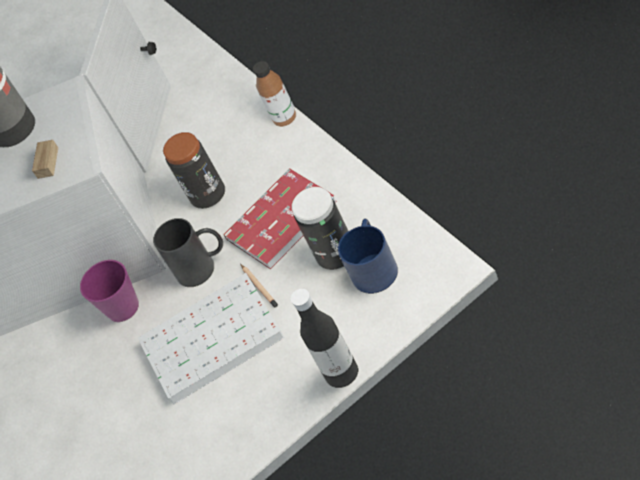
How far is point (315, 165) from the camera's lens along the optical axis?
2.77 meters

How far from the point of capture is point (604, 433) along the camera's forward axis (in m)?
3.33

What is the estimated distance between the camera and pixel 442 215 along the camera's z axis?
12.566ft

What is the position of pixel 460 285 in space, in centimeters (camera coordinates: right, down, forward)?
(23.8, 7.7, 251.6)

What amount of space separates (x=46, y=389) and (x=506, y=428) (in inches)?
47.34

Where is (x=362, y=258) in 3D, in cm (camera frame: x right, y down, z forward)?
(7.5, 3.2, 260.5)

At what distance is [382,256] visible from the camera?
250.2 cm

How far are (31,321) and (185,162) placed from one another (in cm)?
41.7

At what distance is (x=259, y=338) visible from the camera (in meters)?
2.55

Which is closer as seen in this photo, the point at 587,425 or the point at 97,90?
the point at 97,90

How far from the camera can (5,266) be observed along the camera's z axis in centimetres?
262.3

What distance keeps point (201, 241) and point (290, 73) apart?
5.629 ft

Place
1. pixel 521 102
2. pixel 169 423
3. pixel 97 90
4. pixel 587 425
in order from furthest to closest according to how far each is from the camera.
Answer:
1. pixel 521 102
2. pixel 587 425
3. pixel 97 90
4. pixel 169 423

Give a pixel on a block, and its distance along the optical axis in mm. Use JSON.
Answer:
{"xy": [45, 159], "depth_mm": 2536}

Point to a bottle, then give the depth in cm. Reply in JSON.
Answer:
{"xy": [274, 95], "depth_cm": 279.1}

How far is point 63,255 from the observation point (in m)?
2.64

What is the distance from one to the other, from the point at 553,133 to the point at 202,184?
56.07 inches

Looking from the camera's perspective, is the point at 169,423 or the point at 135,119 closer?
the point at 169,423

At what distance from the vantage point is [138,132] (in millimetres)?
2864
